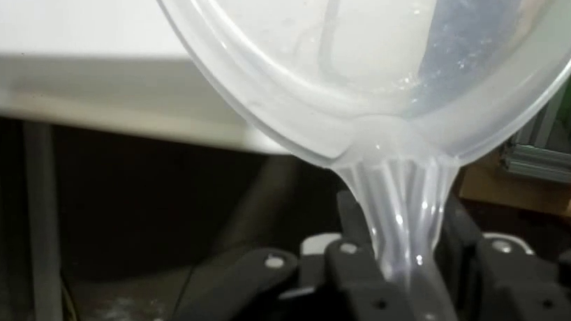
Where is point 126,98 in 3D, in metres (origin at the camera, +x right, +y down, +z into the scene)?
(-0.149, -0.058, 0.488)

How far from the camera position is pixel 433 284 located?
138mm

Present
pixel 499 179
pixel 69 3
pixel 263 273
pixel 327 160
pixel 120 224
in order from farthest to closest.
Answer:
pixel 120 224, pixel 499 179, pixel 69 3, pixel 327 160, pixel 263 273

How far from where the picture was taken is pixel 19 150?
137.2cm

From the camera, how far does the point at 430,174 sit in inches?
6.02

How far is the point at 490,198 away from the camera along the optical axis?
65.8 centimetres

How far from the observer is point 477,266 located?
12.9 centimetres

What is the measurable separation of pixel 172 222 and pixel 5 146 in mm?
466

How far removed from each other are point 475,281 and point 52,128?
1.444 m

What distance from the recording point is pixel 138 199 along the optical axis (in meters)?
1.470

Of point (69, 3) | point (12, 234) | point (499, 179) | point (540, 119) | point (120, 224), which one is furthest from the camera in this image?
point (120, 224)

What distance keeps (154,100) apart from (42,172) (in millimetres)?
1069

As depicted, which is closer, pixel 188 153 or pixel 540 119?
pixel 540 119

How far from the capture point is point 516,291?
100 mm

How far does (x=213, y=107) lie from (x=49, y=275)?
48.95 inches

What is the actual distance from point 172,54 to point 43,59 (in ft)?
0.377

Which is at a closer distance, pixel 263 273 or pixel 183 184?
pixel 263 273

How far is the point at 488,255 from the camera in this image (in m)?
0.126

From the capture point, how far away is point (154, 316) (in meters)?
1.578

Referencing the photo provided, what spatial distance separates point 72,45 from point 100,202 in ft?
3.527

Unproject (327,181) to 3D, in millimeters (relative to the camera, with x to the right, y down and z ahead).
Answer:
(120, 61, 1465)

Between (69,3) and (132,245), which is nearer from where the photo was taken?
(69,3)

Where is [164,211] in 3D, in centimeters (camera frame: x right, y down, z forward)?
(-34.6, 14.5, 148.2)
